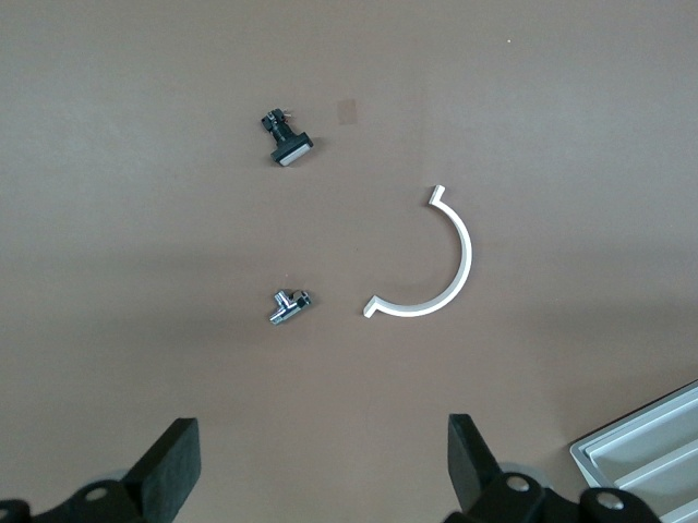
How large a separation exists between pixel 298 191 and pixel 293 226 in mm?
46

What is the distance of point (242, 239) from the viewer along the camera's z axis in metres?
0.559

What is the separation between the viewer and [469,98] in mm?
526

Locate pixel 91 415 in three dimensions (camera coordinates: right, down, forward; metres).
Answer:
(-0.378, 0.216, 0.606)

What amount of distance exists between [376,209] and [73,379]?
49.1 cm

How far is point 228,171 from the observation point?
54.3 cm

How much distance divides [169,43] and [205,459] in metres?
0.569

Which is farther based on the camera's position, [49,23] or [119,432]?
[119,432]

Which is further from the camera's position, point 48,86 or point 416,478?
point 416,478

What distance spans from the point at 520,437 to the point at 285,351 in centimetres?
36.4

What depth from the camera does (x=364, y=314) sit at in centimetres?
56.7

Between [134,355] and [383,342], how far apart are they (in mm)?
349

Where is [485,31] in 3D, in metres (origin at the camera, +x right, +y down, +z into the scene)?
(0.163, -0.288, 0.512)

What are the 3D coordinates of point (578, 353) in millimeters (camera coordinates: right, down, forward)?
(317, 122, 588)

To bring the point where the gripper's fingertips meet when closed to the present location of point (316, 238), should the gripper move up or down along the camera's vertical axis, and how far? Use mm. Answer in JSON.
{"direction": "up", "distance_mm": 99}

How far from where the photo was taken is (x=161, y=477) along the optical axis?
121 millimetres

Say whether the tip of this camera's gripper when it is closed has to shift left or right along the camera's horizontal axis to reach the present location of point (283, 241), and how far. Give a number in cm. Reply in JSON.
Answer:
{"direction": "left", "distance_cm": 8.1}

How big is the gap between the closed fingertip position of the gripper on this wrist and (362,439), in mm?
488

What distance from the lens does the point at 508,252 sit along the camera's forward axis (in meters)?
0.562

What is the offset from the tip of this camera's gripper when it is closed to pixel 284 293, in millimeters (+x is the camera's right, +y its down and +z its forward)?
(-81, -26, 400)

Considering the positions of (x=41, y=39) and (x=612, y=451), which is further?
(x=612, y=451)

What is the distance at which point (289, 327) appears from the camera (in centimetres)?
58.1

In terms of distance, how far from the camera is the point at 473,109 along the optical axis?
0.528m

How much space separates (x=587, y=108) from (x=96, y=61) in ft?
2.018

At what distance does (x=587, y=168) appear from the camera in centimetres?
54.2
